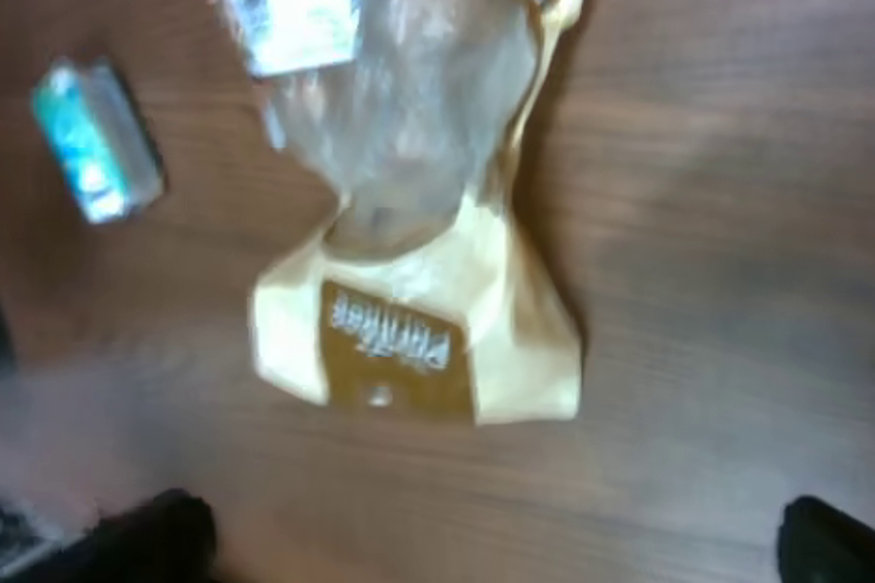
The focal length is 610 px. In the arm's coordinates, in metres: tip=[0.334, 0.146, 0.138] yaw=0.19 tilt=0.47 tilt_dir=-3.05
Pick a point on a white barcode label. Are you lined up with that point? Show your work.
White barcode label: pixel (290, 2)
Where the gripper would land: (693, 265)
Error right in the picture ≈ -0.133 m
Error up in the picture ≈ 0.086 m
Picture right, in the arm's axes = (cos(yaw), sin(yaw)) = (cos(0.19), sin(0.19)) = (0.982, 0.189)
Picture up, in the arm's axes = (-sin(yaw), cos(yaw)) = (-0.189, 0.982)
Move = error right · picture right + error up · picture up = -0.133 · (0.982, 0.189) + 0.086 · (-0.189, 0.982) = (-0.147, 0.059) m
Goal = tip + move = (0.334, 0.146) + (-0.147, 0.059) = (0.187, 0.205) m
Distance to move = √((-0.147)² + 0.059²) = 0.158 m
Lined up (within 0.02 m)? 0.158 ≥ 0.02, so no
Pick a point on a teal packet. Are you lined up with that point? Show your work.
Teal packet: pixel (86, 118)
Where the gripper would land: (693, 265)
Error right in the picture ≈ -0.309 m
Error up in the picture ≈ 0.039 m
Picture right, in the arm's axes = (cos(yaw), sin(yaw)) = (cos(0.19), sin(0.19)) = (0.982, 0.189)
Picture up, in the arm's axes = (-sin(yaw), cos(yaw)) = (-0.189, 0.982)
Move = error right · picture right + error up · picture up = -0.309 · (0.982, 0.189) + 0.039 · (-0.189, 0.982) = (-0.311, -0.020) m
Goal = tip + move = (0.334, 0.146) + (-0.311, -0.020) = (0.023, 0.126) m
Distance to move = √((-0.311)² + (-0.020)²) = 0.312 m
Lined up (within 0.02 m)? 0.312 ≥ 0.02, so no
